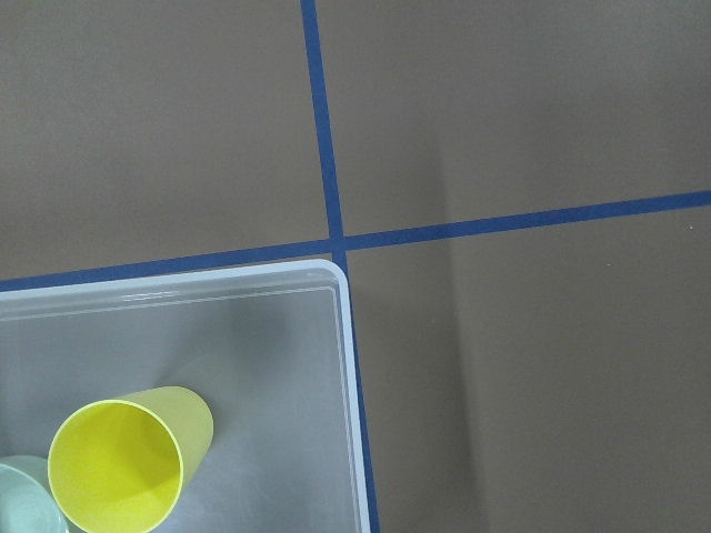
<question>Along the viewing direction, how far away is the spot at pixel (x=642, y=136)? (Unit: centimetres) Digits only.</question>
<answer>35.2</answer>
<question>Depth reading at the spot at pixel (x=212, y=153)? (Unit: centimetres) Digits only.</question>
<answer>36.9</answer>
<question>what depth is the spot at pixel (x=536, y=239) at
(Unit: centimetres) Digits only.</question>
<answer>35.6</answer>
<question>Does the gap between the lens and the spot at pixel (x=49, y=508) exceed 19 cm? Return a boolean.</question>
<answer>true</answer>
<question>depth of the spot at pixel (x=438, y=36)
(Unit: centimetres) Digits only.</question>
<answer>36.0</answer>
